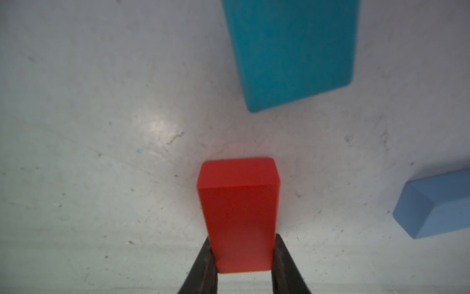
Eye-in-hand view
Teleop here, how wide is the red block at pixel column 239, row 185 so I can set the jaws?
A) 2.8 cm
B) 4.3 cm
A
